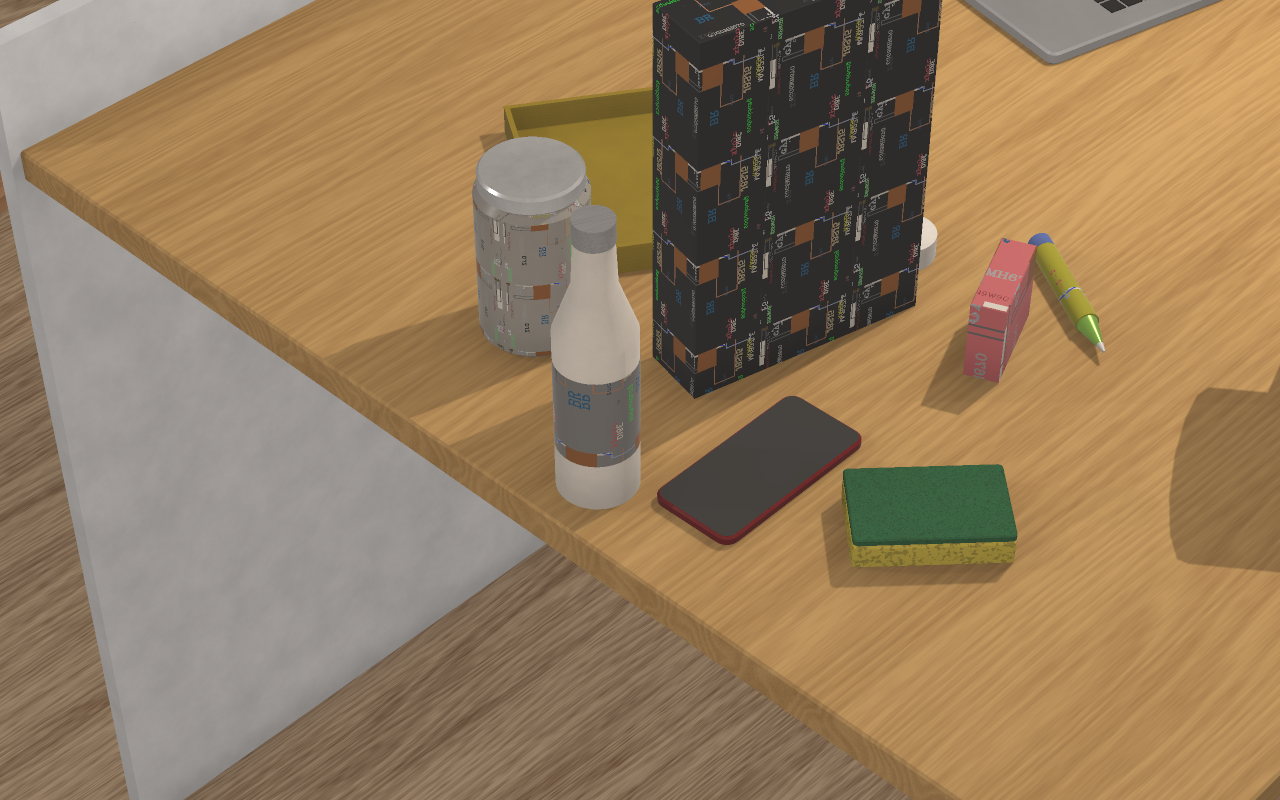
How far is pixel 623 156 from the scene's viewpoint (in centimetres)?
210.3

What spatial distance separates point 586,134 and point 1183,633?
692 mm

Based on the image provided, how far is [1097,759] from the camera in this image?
63.92 inches

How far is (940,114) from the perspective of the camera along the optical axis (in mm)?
2151

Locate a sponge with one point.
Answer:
(928,515)

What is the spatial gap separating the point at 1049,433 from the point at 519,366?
0.39 metres

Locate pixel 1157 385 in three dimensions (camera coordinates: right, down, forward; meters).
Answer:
(0.380, -0.011, 1.892)

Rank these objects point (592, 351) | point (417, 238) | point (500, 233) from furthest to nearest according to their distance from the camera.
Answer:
point (417, 238)
point (500, 233)
point (592, 351)

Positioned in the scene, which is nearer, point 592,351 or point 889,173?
point 592,351

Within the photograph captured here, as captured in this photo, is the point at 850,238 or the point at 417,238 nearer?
the point at 850,238

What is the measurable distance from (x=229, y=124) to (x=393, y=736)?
2.826 ft

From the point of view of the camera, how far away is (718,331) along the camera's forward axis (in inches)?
72.93

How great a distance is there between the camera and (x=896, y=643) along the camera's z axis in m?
1.70

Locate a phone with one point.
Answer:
[758,470]

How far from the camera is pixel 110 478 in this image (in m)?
2.38

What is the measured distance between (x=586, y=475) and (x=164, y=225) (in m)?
0.47

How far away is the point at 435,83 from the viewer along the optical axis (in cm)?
218.7

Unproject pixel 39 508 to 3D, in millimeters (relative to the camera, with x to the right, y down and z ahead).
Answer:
(-706, 128, 3032)

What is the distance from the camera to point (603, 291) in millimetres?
1686
